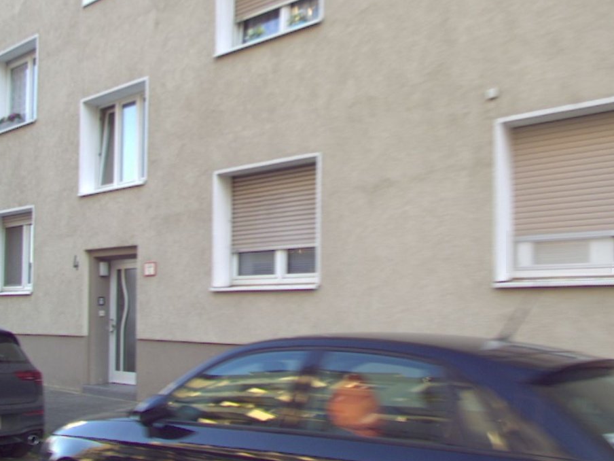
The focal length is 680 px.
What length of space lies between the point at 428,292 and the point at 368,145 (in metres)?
1.77

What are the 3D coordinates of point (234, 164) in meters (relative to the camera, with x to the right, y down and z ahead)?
(-0.95, -0.83, 8.92)

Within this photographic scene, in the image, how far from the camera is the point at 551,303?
6247mm

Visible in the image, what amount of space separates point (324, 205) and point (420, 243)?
135 cm

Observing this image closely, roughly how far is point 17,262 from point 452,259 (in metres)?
9.46

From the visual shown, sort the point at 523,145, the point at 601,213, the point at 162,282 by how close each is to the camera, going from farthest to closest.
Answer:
the point at 162,282 > the point at 523,145 > the point at 601,213

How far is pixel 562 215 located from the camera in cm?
657

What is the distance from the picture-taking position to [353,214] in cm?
768

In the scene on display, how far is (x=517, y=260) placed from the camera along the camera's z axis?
6.77m

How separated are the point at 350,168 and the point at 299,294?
1.54 meters

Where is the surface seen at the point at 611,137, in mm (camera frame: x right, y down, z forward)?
(2743, -806, 6371)

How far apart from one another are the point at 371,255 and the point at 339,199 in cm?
80

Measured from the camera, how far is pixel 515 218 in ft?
22.3

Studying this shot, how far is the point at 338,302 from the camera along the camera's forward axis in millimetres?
7688

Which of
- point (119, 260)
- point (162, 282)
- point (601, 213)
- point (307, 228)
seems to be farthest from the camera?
point (119, 260)

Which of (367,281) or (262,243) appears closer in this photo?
(367,281)

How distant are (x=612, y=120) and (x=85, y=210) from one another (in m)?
7.92

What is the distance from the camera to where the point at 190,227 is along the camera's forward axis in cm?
937

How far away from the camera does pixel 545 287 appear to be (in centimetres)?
626

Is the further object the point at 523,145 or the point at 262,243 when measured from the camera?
the point at 262,243

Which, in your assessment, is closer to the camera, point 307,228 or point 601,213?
point 601,213

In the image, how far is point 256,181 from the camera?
29.8ft

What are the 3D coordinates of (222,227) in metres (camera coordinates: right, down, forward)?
(-1.14, -0.04, 9.10)
